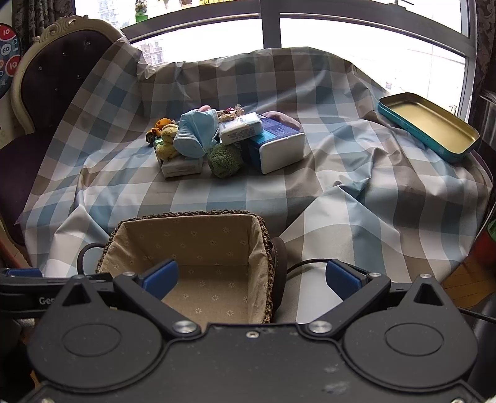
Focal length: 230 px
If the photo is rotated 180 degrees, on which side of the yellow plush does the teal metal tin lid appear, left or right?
left
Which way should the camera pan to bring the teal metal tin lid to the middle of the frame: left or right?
right
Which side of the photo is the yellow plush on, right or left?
left
